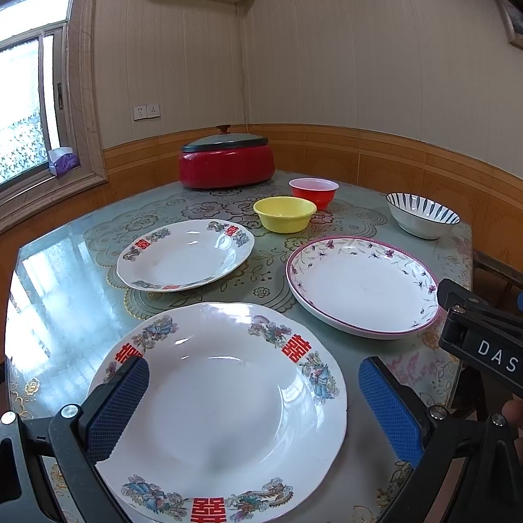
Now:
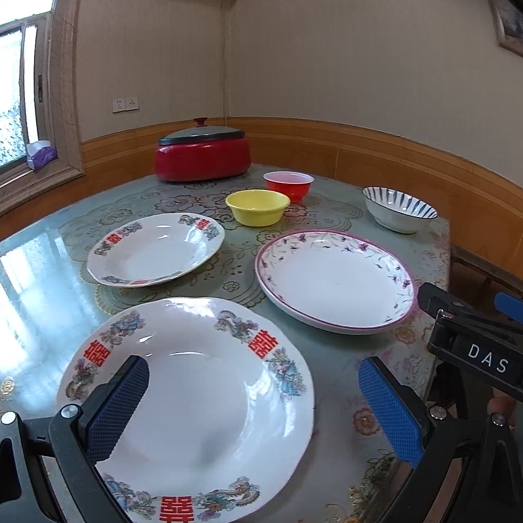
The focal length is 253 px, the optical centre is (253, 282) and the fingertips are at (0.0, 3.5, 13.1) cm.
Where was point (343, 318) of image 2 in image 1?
[372, 323]
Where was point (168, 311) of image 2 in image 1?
[201, 316]
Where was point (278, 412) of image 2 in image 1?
[310, 415]
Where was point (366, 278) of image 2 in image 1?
[394, 284]
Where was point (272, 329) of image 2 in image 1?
[305, 334]
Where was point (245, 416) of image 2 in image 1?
[279, 419]
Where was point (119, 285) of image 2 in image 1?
[150, 290]
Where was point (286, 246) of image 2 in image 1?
[314, 253]
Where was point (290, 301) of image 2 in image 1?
[321, 307]
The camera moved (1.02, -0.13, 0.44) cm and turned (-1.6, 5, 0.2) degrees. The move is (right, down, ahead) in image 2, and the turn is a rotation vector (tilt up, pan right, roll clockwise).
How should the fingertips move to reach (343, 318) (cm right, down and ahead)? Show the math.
In image 1: (372, 323)
Lens distortion: too large to triangulate
Depth by eye ≈ 26.6 cm
Right of the camera ≈ 10.0 cm
Down from the camera ≈ 3.9 cm
Offset = (right, down, depth) − fingertips = (10.0, 3.9, 26.6) − (0.0, 3.5, 13.1) = (10.0, 0.4, 13.5) cm
Between the fingers? no
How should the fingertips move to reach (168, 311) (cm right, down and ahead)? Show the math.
In image 1: (201, 316)
Lens distortion: too large to triangulate
Depth by eye ≈ 23.2 cm
Right of the camera ≈ -8.2 cm
Down from the camera ≈ 2.8 cm
Offset = (right, down, depth) − fingertips = (-8.2, 2.8, 23.2) − (0.0, 3.5, 13.1) = (-8.2, -0.7, 10.1) cm
Between the fingers? no
